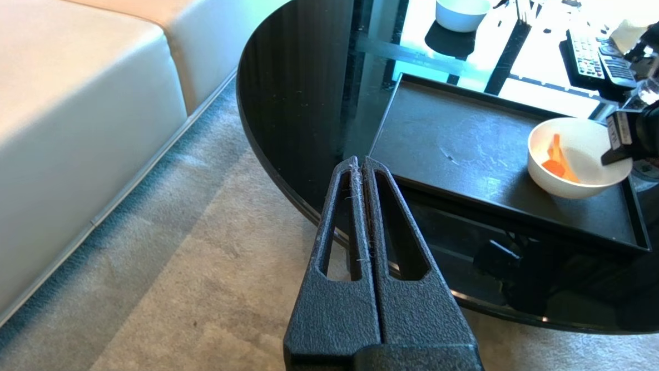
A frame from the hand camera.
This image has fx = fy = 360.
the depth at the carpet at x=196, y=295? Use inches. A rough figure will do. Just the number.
32
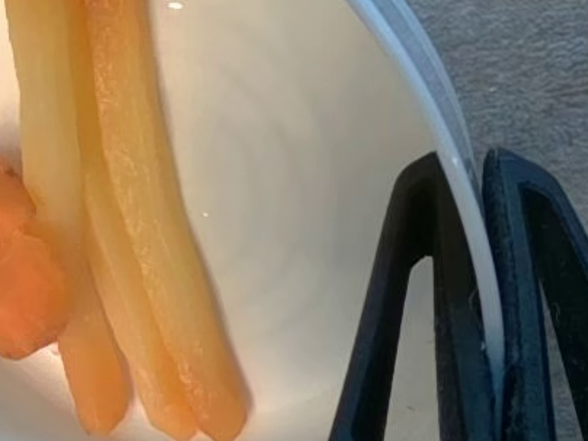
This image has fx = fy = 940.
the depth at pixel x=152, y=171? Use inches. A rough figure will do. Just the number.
5
